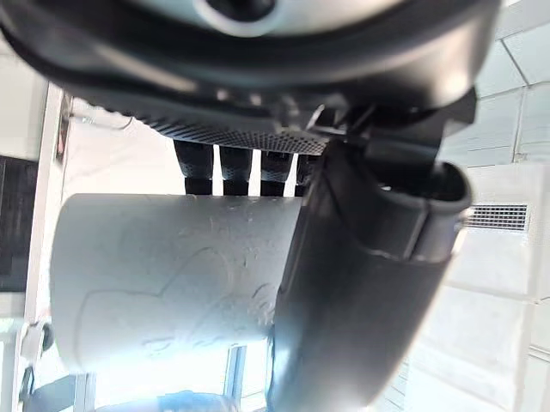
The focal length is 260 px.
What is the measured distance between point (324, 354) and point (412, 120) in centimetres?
5.4

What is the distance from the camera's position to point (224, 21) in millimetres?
37

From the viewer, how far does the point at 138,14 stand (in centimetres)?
3.7

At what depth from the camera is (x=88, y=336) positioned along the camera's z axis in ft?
0.25

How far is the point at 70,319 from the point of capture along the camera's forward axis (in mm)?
73

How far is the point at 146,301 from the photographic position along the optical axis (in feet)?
0.25

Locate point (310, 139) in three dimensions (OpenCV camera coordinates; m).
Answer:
(0.007, -0.022, 0.073)

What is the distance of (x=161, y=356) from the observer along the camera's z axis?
81 mm

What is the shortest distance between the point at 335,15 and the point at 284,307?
63mm

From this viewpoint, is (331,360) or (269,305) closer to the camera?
(331,360)

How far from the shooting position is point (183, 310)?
7.9 cm

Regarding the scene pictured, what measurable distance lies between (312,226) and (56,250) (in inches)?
2.92

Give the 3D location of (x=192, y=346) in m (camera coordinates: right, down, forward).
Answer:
(-0.030, 0.041, 0.081)

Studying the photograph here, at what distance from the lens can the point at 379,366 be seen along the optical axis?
6.2 cm

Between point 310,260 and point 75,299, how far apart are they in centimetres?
6.8

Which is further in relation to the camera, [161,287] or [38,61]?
[161,287]

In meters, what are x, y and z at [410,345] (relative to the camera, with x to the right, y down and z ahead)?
(0.029, 0.030, 0.061)

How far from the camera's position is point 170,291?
0.259ft

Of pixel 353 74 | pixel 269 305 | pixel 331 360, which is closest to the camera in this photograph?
pixel 353 74

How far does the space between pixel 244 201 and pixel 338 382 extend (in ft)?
0.22

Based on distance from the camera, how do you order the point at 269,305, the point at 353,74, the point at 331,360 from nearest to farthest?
the point at 353,74 < the point at 331,360 < the point at 269,305

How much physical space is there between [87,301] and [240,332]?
46 millimetres
